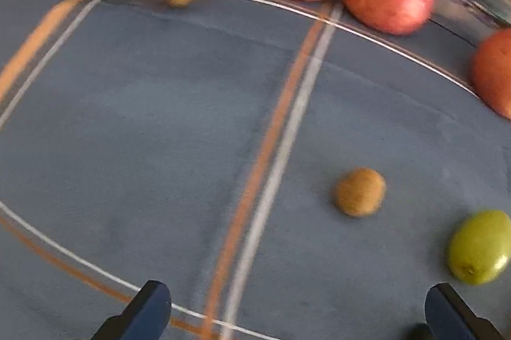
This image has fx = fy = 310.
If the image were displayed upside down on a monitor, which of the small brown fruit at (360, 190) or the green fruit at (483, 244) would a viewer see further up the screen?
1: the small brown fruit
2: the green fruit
2
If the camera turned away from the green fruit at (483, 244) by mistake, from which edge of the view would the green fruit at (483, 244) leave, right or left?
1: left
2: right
2
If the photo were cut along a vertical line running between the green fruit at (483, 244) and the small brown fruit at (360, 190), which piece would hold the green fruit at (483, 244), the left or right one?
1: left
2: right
2
